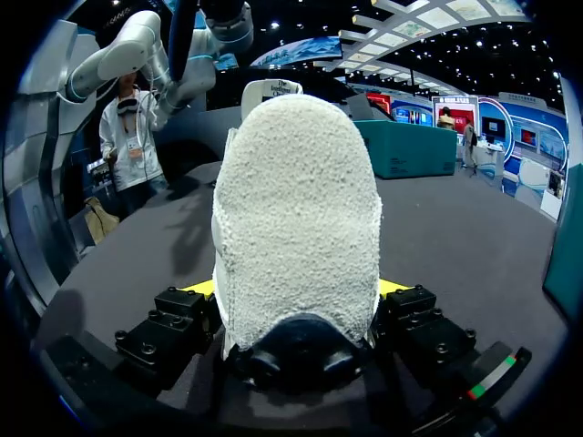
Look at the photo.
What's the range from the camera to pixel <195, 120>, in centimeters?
roughly 216.2 cm
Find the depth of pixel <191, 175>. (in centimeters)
roughly 67.4 cm
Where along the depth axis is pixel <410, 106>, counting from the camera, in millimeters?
roughly 4875 mm
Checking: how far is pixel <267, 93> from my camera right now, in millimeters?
roughly 156 mm
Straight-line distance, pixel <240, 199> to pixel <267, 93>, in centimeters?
roughly 14.1 cm
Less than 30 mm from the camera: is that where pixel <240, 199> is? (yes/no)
no
